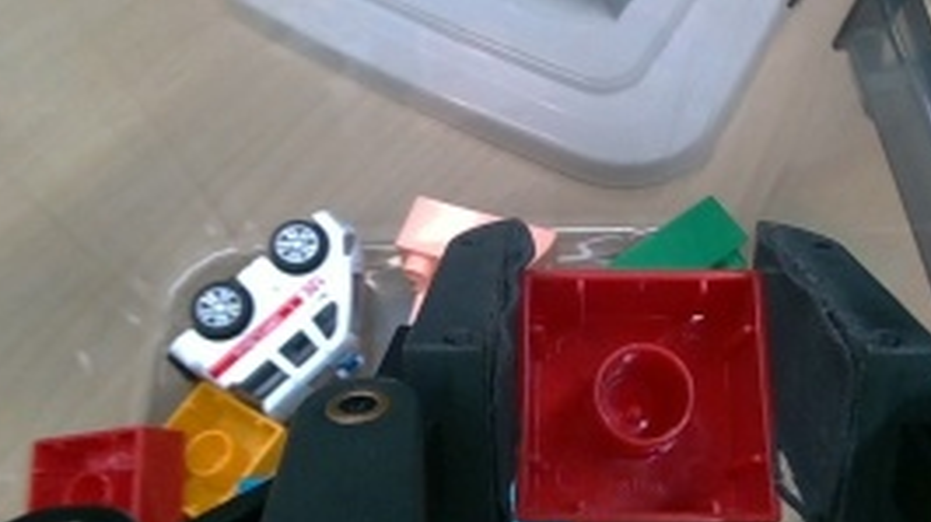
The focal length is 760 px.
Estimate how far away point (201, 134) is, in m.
0.237
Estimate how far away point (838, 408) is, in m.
0.080
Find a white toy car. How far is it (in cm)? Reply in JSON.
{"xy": [271, 338], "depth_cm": 21.8}
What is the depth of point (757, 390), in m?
0.094
